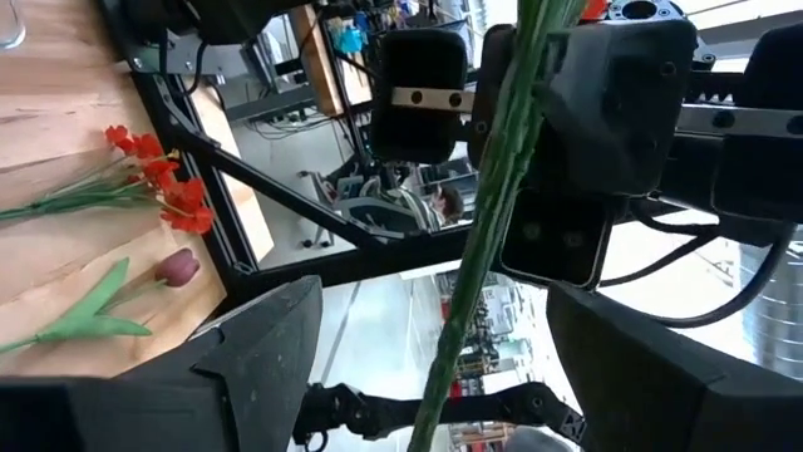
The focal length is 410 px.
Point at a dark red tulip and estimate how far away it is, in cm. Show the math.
Location: (176, 266)
Edges: (167, 256), (186, 284)
Span in the image = sqrt((186 - 167)**2 + (284 - 256)**2) = 34 px
Actual span ~ 3.7 cm
Depth = focal length * actual span / span in the image = 410 * 3.7 / 34 = 44.6 cm
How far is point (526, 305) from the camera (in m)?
5.008
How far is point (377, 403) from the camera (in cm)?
61.3
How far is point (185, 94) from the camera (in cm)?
53.1
